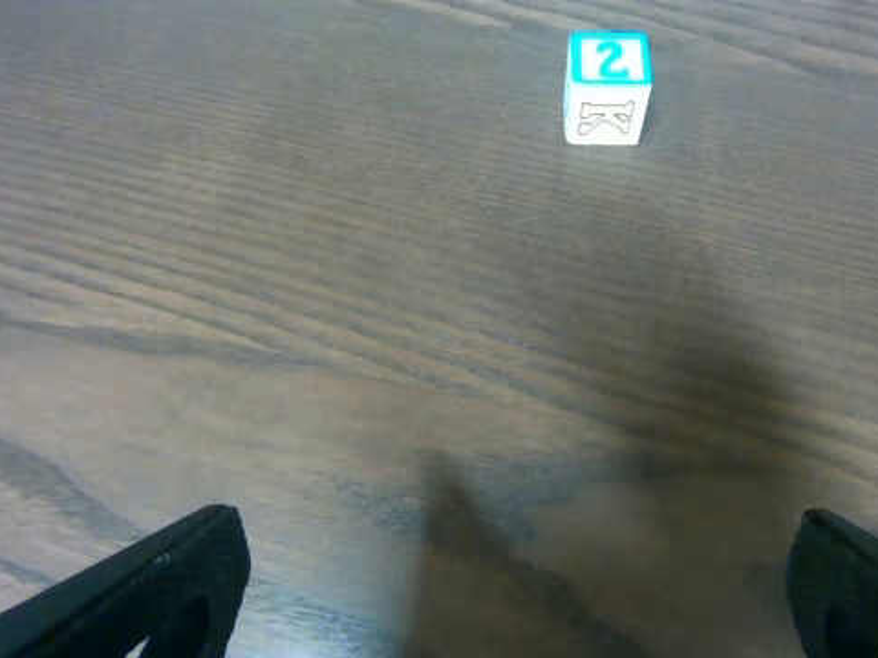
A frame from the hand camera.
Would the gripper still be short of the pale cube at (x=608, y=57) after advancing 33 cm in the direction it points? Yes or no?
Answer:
No.
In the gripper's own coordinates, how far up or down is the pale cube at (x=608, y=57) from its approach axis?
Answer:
Up: 6.6 cm.
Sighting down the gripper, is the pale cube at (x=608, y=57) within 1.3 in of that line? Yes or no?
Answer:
No.
